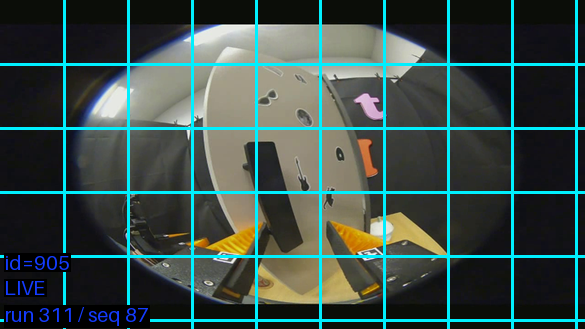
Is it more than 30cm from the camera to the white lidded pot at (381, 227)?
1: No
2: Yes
2
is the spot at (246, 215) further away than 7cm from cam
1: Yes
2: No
1
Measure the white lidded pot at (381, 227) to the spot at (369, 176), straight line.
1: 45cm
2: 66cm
1
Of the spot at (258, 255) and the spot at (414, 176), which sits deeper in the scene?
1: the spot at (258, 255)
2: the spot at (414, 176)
2
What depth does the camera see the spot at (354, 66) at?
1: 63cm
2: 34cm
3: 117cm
3
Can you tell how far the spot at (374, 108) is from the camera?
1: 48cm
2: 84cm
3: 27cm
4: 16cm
2
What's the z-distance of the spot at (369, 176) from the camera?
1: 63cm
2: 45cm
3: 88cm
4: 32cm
3
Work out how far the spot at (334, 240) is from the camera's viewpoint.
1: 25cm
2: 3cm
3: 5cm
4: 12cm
4
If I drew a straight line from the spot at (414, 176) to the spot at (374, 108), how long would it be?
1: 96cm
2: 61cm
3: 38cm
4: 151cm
2
